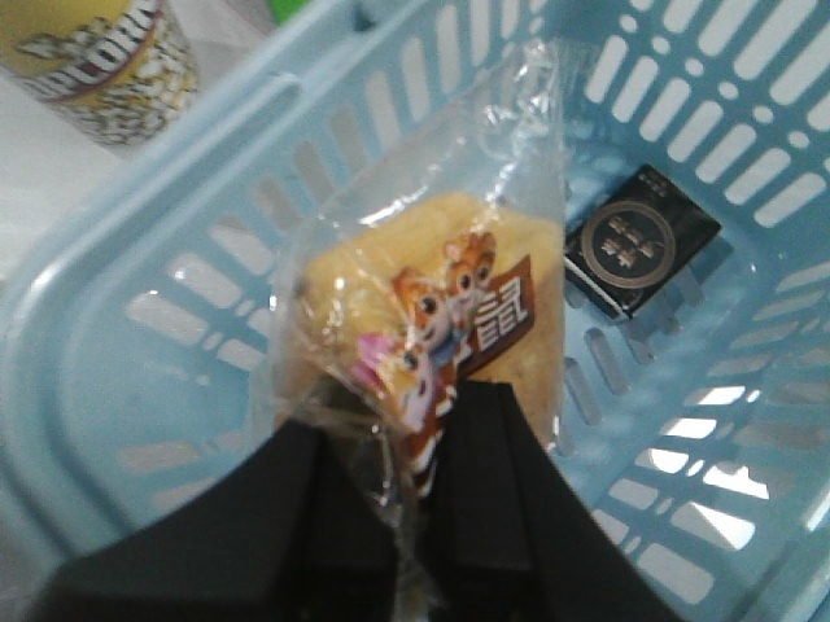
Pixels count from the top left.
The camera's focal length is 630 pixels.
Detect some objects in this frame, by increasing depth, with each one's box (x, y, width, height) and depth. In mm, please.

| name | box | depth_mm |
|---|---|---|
| small black box | [565, 166, 156, 153] | 336 |
| yellow paper cup | [0, 0, 198, 145] | 342 |
| blue plastic basket | [0, 0, 830, 622] | 380 |

